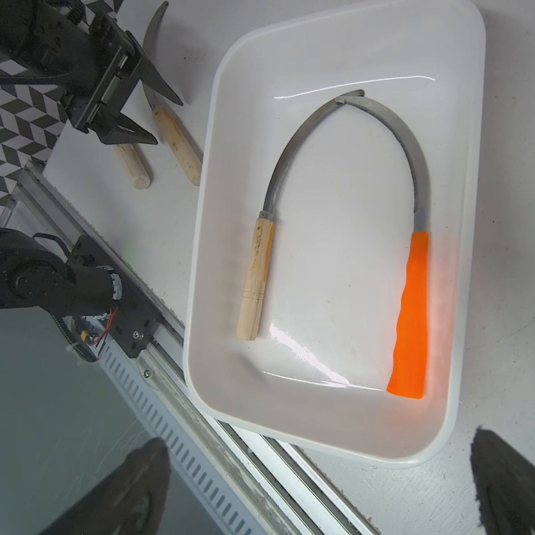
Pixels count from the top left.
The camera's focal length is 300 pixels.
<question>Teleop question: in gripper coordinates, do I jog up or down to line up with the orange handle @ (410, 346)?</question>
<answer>Down.</answer>
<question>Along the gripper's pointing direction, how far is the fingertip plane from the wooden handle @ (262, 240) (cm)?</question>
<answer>24.3 cm.</answer>
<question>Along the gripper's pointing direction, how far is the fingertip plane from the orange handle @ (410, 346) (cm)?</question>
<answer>15.5 cm.</answer>
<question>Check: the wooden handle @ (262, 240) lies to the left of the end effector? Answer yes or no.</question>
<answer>yes</answer>
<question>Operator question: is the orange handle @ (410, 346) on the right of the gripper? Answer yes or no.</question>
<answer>yes</answer>
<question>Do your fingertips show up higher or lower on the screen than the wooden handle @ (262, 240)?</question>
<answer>Lower.</answer>
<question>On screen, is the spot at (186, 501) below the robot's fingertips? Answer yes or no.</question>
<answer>Yes.</answer>
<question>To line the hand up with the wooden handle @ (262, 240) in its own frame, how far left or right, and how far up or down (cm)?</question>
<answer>Left by 3.6 cm, down by 2.5 cm.</answer>
